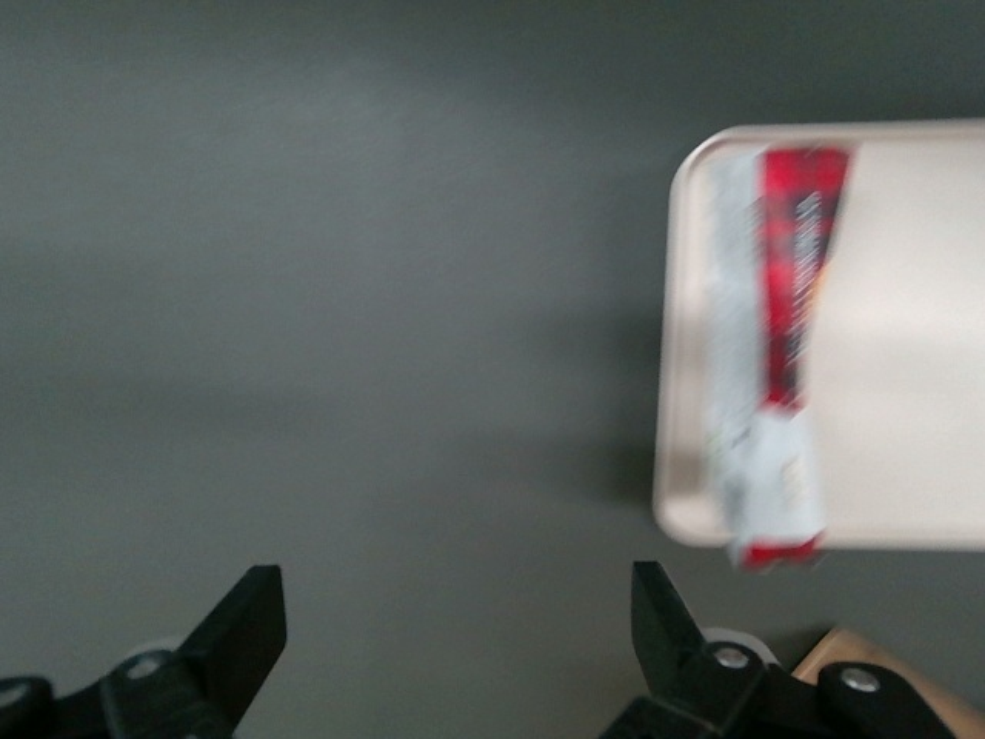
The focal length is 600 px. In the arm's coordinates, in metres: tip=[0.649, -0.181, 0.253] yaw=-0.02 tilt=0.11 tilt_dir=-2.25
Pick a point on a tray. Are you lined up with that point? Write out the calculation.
Tray: pixel (908, 464)
Going straight down, the gripper lands at: (499, 366)
Error right in the picture ~ 0.271 m
Error up in the picture ~ -0.065 m
Picture right, in the arm's axes = (cos(yaw), sin(yaw)) = (cos(-0.02), sin(-0.02)) = (1.000, -0.020)
Picture up, in the arm's axes = (-sin(yaw), cos(yaw)) = (0.020, 1.000)
Move = error right * picture right + error up * picture up = 0.271 * (1.000, -0.020) + (-0.065) * (0.020, 1.000) = (0.270, -0.070) m
Goal = tip + move = (0.649, -0.181) + (0.270, -0.070) = (0.919, -0.251) m
Distance to move = sqrt(0.270**2 + (-0.070)**2) = 0.279 m
Lined up (within 0.02 m)? 0.279 >= 0.02, so no
